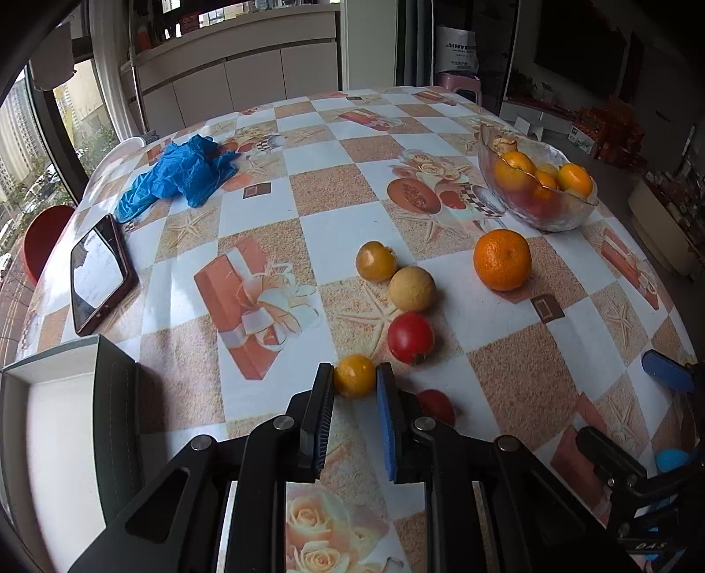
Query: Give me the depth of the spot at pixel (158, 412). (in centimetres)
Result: Its depth is about 11.4 cm.
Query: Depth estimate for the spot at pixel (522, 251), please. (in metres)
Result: It's roughly 0.134 m from the lens.
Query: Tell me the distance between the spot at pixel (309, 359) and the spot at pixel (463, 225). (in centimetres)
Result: 14.8 cm or so.
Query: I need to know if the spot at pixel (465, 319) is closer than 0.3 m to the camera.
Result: Yes
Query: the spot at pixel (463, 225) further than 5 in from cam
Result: Yes
